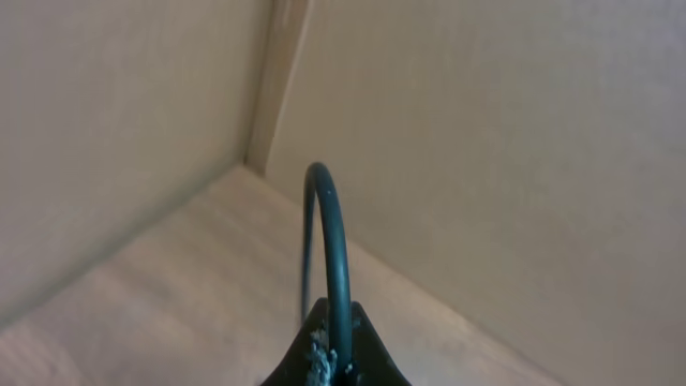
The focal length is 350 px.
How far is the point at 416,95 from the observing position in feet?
1.42

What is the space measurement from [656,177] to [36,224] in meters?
0.66

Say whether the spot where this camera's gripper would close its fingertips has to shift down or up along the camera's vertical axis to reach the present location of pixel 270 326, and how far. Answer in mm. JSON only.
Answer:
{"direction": "down", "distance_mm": 151}

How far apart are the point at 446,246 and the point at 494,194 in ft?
0.39

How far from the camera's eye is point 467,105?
0.41 metres

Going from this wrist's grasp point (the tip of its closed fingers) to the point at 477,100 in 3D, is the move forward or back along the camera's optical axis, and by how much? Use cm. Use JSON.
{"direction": "forward", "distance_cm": 30.5}

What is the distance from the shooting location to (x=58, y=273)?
442 mm

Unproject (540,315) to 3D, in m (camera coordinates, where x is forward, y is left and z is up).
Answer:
(0.514, -0.293, -0.181)

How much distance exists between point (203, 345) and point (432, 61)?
1.472ft

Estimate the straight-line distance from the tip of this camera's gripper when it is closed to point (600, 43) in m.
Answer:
0.37

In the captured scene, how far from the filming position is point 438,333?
1.814 ft

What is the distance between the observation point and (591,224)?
1.345 feet

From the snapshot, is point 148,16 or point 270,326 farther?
point 270,326

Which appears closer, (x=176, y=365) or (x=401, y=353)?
(x=176, y=365)

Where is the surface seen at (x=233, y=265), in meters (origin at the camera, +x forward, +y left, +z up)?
(0.525, 0.167, -0.108)

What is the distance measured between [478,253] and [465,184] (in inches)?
4.56

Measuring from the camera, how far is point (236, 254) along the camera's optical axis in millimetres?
539

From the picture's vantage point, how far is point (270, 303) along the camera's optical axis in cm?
50.3

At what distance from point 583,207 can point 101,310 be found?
601 millimetres

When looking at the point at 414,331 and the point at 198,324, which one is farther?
the point at 414,331

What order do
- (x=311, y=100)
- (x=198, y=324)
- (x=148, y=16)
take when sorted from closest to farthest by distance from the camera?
(x=148, y=16)
(x=198, y=324)
(x=311, y=100)

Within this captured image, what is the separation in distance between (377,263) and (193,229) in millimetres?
308

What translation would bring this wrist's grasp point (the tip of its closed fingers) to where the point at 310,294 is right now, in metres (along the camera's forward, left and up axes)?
(0.428, 0.050, -0.117)

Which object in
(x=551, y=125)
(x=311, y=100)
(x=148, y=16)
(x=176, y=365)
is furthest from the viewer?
(x=311, y=100)

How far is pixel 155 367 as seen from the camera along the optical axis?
41.1cm

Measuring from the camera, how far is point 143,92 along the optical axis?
392 mm

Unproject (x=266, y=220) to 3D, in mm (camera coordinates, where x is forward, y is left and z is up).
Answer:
(596, 133, -45)
